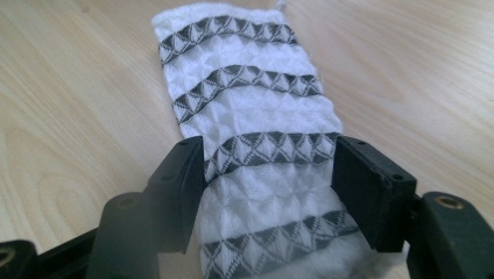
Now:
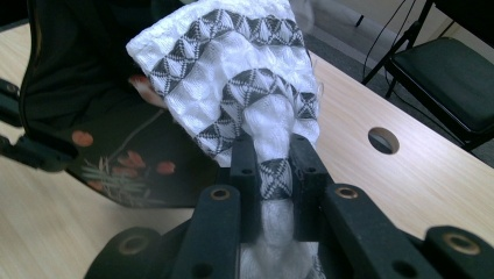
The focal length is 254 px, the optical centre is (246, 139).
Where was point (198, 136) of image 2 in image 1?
moved
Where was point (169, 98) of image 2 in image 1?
moved
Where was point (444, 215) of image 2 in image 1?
out of view
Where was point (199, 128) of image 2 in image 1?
moved
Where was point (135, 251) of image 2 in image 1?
on the gripper
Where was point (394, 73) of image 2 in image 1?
out of view
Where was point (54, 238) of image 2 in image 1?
out of view
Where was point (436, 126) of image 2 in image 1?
out of view
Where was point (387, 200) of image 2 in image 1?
out of view
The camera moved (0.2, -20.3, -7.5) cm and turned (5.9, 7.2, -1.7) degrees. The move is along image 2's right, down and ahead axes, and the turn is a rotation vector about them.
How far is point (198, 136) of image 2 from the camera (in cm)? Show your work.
Match in image 1: it moved, so can't triangulate
Depth by eye ≈ 9.6 cm
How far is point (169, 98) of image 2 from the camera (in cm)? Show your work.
Match in image 1: it moved, so can't triangulate
Depth by eye ≈ 9.7 cm
